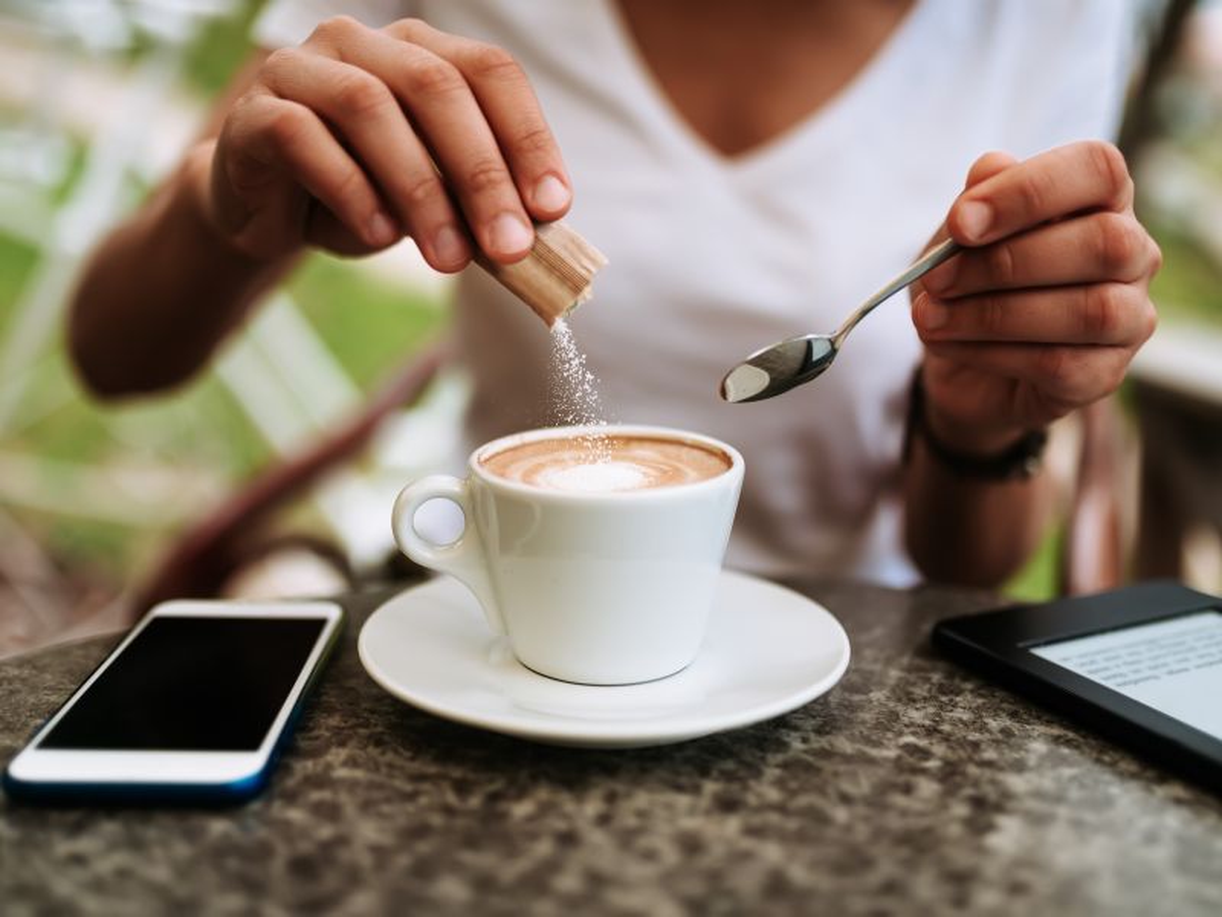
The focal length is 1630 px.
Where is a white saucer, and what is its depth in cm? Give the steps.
Location: (683, 705)
Edge pixels: (367, 668), (848, 664)
Size in pixels = √((848 − 367)² + (668 − 664)²) = 481 px
Physical size ≈ 14.3 cm
Depth = focal length × physical size ÷ size in pixels = 1630 × 14.3 ÷ 481 = 48.5 cm
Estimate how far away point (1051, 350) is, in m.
0.544
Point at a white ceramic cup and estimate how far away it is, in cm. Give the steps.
Location: (584, 563)
Edge pixels: (394, 532), (715, 581)
Size in pixels = √((715 − 394)² + (581 − 532)²) = 325 px
Physical size ≈ 9.6 cm
Depth = focal length × physical size ÷ size in pixels = 1630 × 9.6 ÷ 325 = 48.1 cm
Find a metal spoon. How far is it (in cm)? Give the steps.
Location: (816, 349)
Edge pixels: (727, 401), (960, 248)
Size in pixels = √((960 − 727)² + (401 − 248)²) = 279 px
Physical size ≈ 9.2 cm
Depth = focal length × physical size ÷ size in pixels = 1630 × 9.2 ÷ 279 = 53.7 cm
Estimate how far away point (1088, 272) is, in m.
0.522
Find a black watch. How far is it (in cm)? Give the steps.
Location: (967, 462)
Edge pixels: (908, 422), (1037, 471)
Size in pixels = √((1037 − 908)² + (471 − 422)²) = 138 px
Physical size ≈ 5.7 cm
Depth = focal length × physical size ÷ size in pixels = 1630 × 5.7 ÷ 138 = 67.3 cm
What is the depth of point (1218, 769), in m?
0.440
